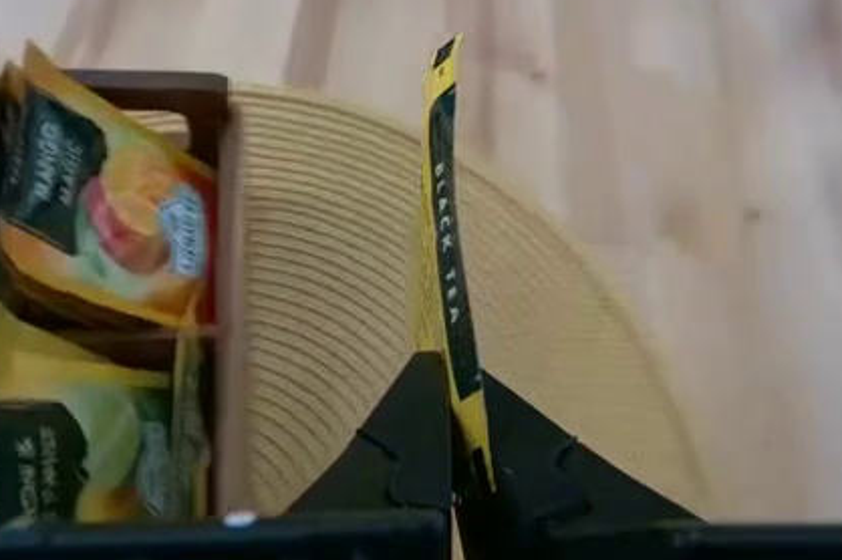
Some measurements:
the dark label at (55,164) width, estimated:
2.0 cm.
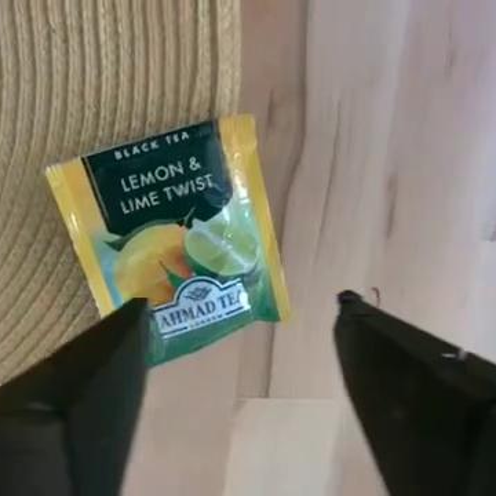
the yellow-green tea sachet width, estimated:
6.2 cm.
